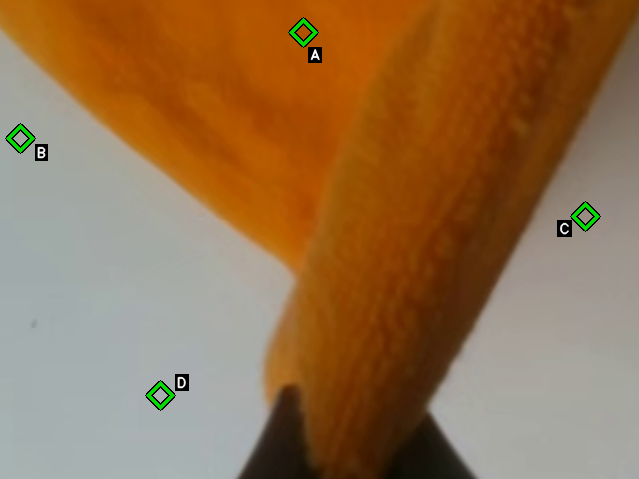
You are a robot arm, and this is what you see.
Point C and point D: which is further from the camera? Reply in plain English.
Point D is the more distant one.
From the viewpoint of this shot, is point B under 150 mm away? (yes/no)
No.
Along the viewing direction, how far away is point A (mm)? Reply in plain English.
Point A sits about 243 mm away.
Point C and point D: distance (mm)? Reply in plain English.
About 143 mm, straight-line.
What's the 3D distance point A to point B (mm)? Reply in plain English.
approx 121 mm
